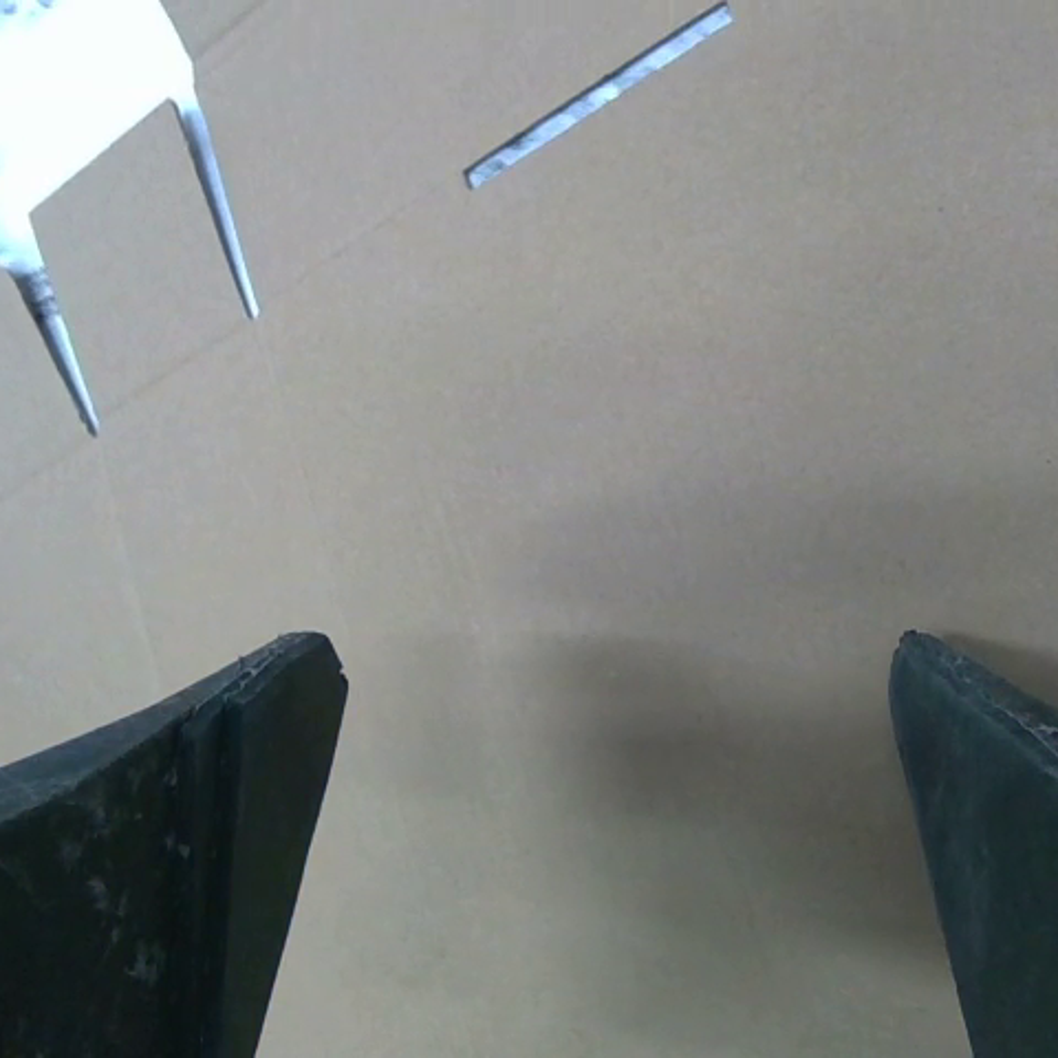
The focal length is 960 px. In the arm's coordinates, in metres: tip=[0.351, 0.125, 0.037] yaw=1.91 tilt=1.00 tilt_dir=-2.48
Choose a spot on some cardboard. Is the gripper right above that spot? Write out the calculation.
Cardboard: pixel (1006, 325)
Where the gripper would land: (672, 647)
Offset right in the picture ≈ 0.057 m
Offset up in the picture ≈ 0.051 m
Picture right, in the arm's axes = (cos(yaw), sin(yaw)) = (cos(1.91), sin(1.91)) = (-0.333, 0.943)
Picture up, in the arm's axes = (-sin(yaw), cos(yaw)) = (-0.943, -0.333)
Move = offset right * picture right + offset up * picture up = 0.057 * (-0.333, 0.943) + 0.051 * (-0.943, -0.333) = (-0.067, 0.037) m
Target = tip + move = (0.351, 0.125) + (-0.067, 0.037) = (0.284, 0.162) m
Distance to move = sqrt((-0.067)^2 + 0.037^2) = 0.077 m
Lined up (within 0.02 m)? 0.077 >= 0.02, so no
